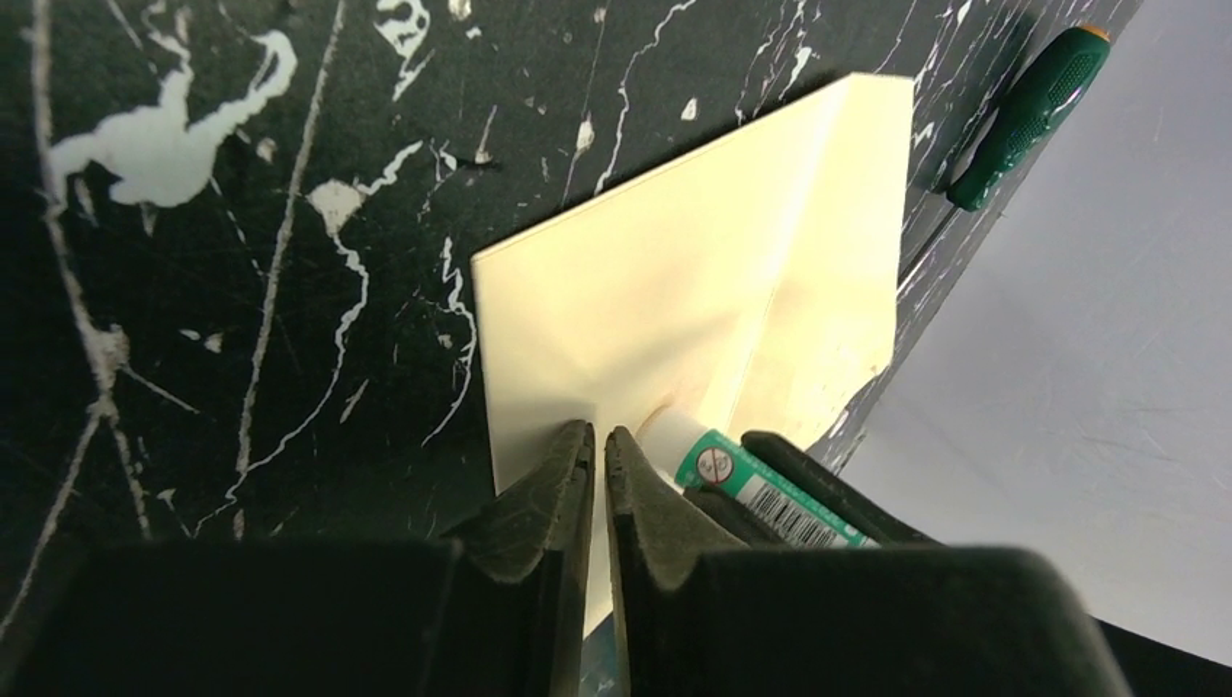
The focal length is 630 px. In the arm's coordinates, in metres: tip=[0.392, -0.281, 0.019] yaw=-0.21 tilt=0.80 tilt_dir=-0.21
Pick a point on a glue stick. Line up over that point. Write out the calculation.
Glue stick: pixel (690, 450)
Going straight down, the gripper lands at: (584, 420)
Offset right in the image ≈ 0.023 m
Offset up in the image ≈ -0.022 m
Image right, in the arm's axes = (cos(yaw), sin(yaw)) = (cos(-0.21), sin(-0.21)) = (0.978, -0.208)
Image up, in the arm's axes = (-sin(yaw), cos(yaw)) = (0.208, 0.978)
Move = offset right × image right + offset up × image up = 0.023 × (0.978, -0.208) + (-0.022) × (0.208, 0.978) = (0.018, -0.026) m
New position = tip + move = (0.392, -0.281) + (0.018, -0.026) = (0.410, -0.307) m
Length of the move = √(0.018² + (-0.026)²) = 0.032 m
Lined up before the move (within 0.02 m)? 0.032 ≥ 0.02, so no
